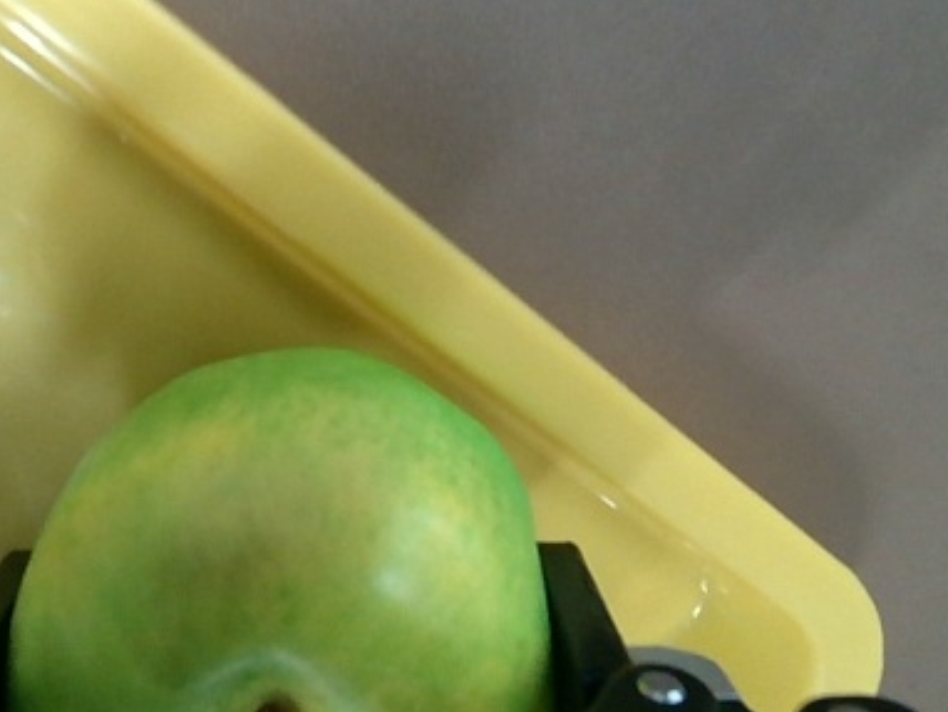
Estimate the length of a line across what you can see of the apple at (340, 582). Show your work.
Actual size ≈ 6.7 cm
Edge pixels: (23, 582), (542, 582)
Apparent size = 542 - 23 = 519 px
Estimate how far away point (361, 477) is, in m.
0.118
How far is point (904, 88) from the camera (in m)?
0.181
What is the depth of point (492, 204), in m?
0.178
